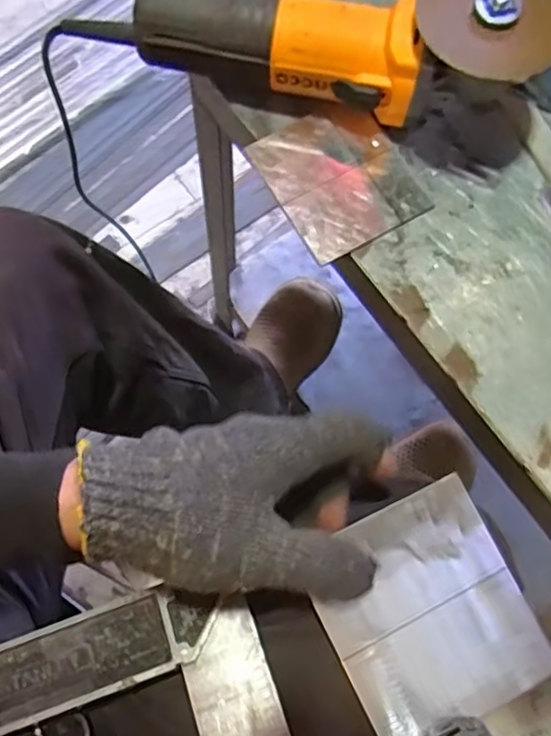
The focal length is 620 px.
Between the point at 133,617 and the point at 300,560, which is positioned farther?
the point at 133,617

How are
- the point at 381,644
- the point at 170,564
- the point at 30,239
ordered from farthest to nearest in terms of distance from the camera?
the point at 30,239, the point at 381,644, the point at 170,564

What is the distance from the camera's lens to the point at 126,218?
42.41 inches

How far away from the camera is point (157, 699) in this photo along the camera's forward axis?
33.5 cm

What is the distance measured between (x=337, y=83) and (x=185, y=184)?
2.241 ft

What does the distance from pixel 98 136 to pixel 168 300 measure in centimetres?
64.3

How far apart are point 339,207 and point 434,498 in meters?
0.234

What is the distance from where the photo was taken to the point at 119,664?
0.325 m

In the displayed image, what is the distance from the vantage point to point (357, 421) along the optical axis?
310 millimetres

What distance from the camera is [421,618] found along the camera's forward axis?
31.0 cm

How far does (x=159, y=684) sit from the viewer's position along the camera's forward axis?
34.0 centimetres

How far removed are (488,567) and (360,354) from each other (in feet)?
1.832

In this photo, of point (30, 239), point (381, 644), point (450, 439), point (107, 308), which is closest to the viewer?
point (381, 644)

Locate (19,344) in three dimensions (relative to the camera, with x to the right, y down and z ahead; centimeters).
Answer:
(-16.8, -1.5, 40.8)

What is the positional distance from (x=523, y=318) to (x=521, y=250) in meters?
0.052

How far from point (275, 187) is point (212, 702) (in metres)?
0.345

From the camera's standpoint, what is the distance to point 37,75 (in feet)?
3.663

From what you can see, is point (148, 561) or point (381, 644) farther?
point (381, 644)

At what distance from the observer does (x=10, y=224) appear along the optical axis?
16.87 inches

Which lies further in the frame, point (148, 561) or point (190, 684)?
point (190, 684)

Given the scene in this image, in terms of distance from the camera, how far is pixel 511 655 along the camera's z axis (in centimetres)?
30.9

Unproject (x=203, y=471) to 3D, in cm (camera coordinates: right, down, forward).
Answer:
(-3.2, 4.7, 27.6)

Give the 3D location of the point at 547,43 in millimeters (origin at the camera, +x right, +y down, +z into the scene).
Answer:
(169, -200, 406)
